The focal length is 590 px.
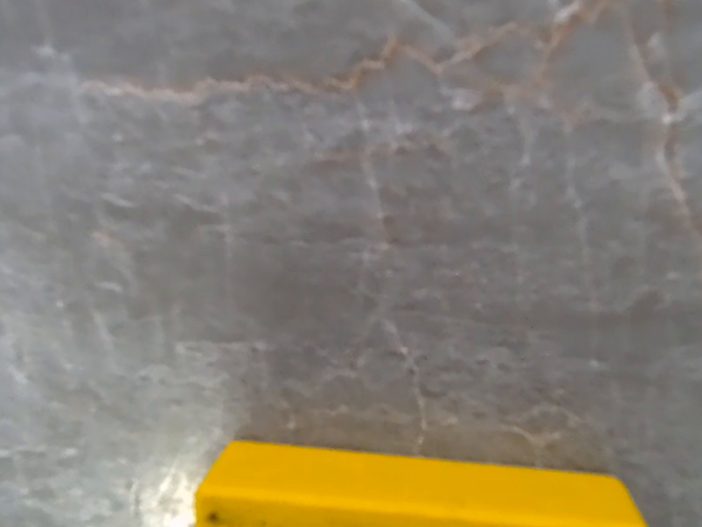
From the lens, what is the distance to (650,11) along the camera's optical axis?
0.074m

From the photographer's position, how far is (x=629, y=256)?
0.257 feet

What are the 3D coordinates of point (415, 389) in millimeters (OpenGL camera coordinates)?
(10, -18, -85)

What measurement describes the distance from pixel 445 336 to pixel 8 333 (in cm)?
6.5

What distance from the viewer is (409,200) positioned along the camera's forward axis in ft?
0.266

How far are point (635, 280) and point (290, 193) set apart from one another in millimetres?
49

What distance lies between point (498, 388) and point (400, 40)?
0.046 meters

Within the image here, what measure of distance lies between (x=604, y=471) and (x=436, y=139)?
5.2 cm

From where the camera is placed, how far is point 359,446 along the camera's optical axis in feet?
0.288

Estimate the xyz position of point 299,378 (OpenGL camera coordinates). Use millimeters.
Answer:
(-7, -16, -87)

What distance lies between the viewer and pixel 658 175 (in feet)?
0.250

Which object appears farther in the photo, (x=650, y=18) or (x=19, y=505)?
(x=19, y=505)

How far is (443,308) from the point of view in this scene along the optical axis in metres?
0.083

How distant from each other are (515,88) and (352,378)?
43 millimetres

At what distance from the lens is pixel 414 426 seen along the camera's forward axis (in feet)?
0.283

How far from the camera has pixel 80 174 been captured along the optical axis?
8.6 centimetres

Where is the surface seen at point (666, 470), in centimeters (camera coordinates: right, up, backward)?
(4.8, -2.9, -8.2)

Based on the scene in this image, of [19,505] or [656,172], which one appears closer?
[656,172]

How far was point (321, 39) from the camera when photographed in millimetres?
79
